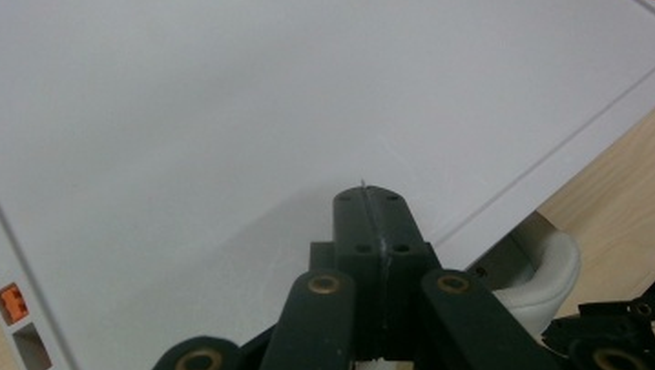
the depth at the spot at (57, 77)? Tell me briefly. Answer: It's 13.3 cm away.
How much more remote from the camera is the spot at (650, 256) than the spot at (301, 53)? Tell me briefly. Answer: Looks like 14.5 cm.
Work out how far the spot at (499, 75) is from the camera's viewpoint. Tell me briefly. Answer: The spot at (499, 75) sits about 14.3 cm away.
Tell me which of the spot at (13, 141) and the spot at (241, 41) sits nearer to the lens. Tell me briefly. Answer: The spot at (13, 141) is the nearer one.
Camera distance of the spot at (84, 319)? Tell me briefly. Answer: Around 10.0 cm.
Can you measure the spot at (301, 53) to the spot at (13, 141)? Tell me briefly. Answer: My estimate is 9.7 cm.
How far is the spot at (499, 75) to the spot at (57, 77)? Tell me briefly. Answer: Just about 15.4 cm.
